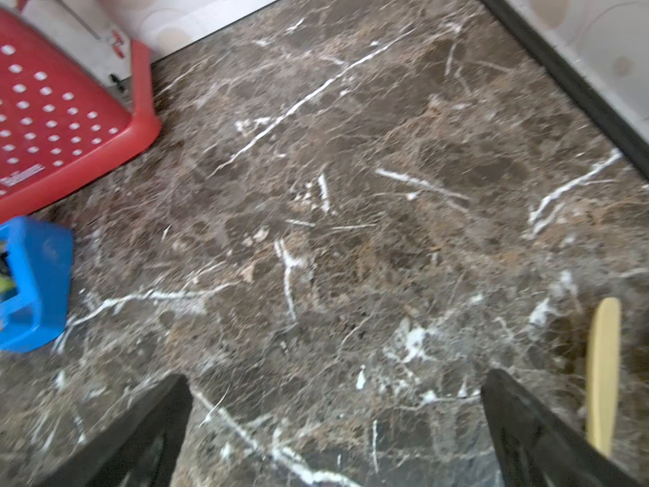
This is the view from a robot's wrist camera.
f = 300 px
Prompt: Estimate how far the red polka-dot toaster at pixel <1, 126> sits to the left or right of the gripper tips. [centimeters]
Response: Left: 31 cm.

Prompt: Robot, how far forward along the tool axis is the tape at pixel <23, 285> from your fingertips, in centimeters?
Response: 16 cm.

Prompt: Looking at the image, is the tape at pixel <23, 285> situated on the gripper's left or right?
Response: Left.

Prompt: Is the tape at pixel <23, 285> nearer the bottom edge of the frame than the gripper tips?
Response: No.

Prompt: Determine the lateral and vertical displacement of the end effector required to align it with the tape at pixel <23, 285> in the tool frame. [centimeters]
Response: Left: 30 cm and down: 9 cm.

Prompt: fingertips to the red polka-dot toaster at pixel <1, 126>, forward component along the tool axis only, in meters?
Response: 0.22 m.

